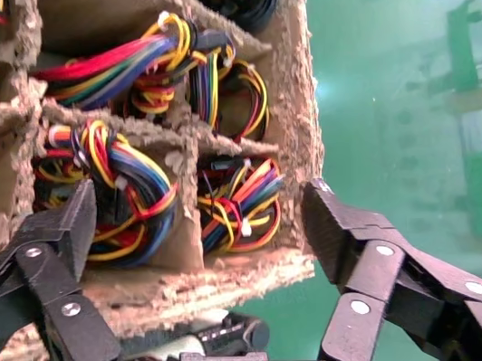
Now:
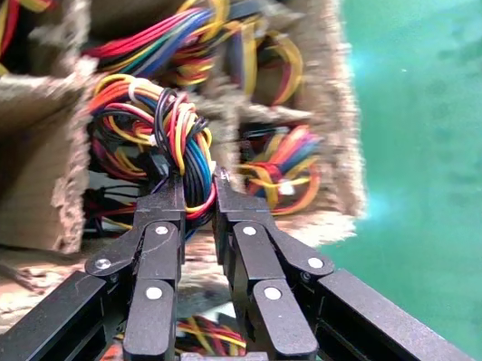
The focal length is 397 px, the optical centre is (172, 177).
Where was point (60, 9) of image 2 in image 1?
[10, 26]
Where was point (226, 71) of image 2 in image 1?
[190, 101]
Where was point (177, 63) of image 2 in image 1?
[139, 89]
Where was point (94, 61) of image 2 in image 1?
[44, 85]
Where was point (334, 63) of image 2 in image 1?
[302, 98]
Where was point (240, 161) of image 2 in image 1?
[199, 196]
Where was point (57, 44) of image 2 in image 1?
[5, 64]
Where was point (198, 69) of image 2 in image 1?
[160, 97]
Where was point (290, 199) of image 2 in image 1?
[254, 236]
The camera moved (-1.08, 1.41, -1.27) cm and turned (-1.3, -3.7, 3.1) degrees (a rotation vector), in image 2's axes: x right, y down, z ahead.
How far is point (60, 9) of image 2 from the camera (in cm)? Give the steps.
Same point in image 1: (10, 26)
Lens distortion: small
Corrected for the turn = (10, 26) rotated by (1.3, 3.7, -3.1) degrees = (30, 28)
Parallax in x = 30 - 60 = -30 px
Pixels from centre = 30 - 172 = -142 px
Depth = (focal length × move right - pixels from centre × move ahead) / parallax = (397 × (-1.08) - (-142) × (-1.27)) / (-30) = (-428.76 - 180.34) / (-30) = -609.1 / (-30) = 20.3 cm
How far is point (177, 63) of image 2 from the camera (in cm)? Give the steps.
Same point in image 1: (139, 89)
Lens distortion: small
Corrected for the turn = (139, 89) rotated by (1.3, 3.7, -3.1) degrees = (160, 81)
Parallax in y = 81 - 63 = 18 px
Pixels from centre = 81 - 177 = -96 px
Depth = (focal length × move down - pixels from centre × move ahead) / parallax = (397 × 1.41 - (-96) × (-1.27)) / 18 = (559.77 - 121.92) / 18 = 437.85 / 18 = 24.3 cm
